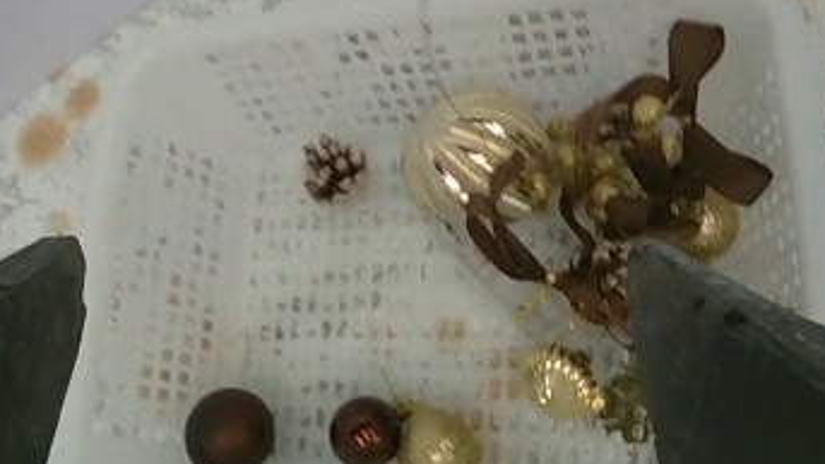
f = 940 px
**Question:** To guide a person at the camera from the gold ball at x=441, y=448 to the brown ball at x=227, y=436, do I say go left or right?
**Answer:** Left

**Question:** If the image is read out row by row starting from the top, is the brown ball at x=227, y=436 reached before the pinecone at x=335, y=167?
**Answer:** No

**Question:** Which way should a wrist camera swing, right or left, to re-center its view from the brown ball at x=227, y=436 to the gold ball at x=441, y=448?
**Answer:** Right

